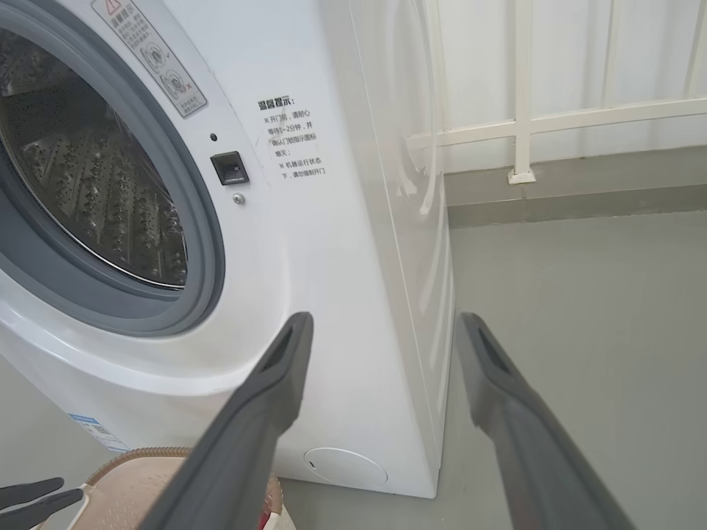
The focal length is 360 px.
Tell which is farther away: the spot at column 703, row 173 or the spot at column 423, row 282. The spot at column 703, row 173.
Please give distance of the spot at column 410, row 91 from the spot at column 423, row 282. About 19.5 cm.
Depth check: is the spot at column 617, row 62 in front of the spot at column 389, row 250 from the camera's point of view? Nope.
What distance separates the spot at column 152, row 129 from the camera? About 24.7 cm.
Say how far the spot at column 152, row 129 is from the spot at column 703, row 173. About 112.4 cm.
